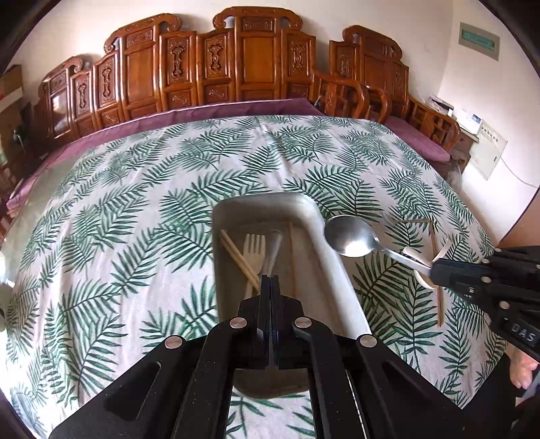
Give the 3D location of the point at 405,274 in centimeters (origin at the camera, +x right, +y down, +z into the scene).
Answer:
(19.1, 6.3, 24.3)

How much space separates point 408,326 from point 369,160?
1.248ft

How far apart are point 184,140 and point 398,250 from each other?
50.5 centimetres

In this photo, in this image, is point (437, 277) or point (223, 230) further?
point (223, 230)

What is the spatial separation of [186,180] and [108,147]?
1.302ft

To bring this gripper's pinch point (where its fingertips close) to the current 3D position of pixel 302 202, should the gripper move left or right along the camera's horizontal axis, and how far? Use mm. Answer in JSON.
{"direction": "right", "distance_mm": 40}

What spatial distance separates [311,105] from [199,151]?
0.88 m

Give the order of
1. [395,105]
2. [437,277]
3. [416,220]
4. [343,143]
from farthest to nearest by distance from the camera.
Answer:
1. [395,105]
2. [343,143]
3. [416,220]
4. [437,277]

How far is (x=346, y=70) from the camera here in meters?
0.98

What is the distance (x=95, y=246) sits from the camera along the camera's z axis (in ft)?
0.79

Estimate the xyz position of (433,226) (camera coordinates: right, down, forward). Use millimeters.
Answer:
(316, -7, 310)

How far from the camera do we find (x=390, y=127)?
2.934 ft

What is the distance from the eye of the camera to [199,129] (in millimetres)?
491

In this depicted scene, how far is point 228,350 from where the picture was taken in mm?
66

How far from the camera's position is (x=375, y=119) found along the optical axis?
28.91 inches

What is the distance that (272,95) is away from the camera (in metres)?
1.04

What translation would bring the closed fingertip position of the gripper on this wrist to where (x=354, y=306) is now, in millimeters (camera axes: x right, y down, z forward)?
(76, 34, 36)

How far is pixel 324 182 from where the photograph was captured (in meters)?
0.36

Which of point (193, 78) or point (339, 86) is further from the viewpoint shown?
point (193, 78)

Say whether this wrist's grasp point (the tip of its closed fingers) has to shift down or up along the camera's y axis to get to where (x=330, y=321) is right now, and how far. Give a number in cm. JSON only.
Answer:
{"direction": "down", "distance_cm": 6.5}

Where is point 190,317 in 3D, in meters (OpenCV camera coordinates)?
(-0.085, 0.094, 0.197)

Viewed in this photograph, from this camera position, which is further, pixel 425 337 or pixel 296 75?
pixel 296 75

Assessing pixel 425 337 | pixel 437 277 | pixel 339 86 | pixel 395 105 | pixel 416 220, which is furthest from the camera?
pixel 395 105

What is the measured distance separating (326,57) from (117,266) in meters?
1.47

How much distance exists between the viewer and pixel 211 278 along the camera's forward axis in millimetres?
230

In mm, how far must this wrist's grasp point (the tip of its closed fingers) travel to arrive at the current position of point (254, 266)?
105

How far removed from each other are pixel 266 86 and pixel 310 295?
1.20 meters
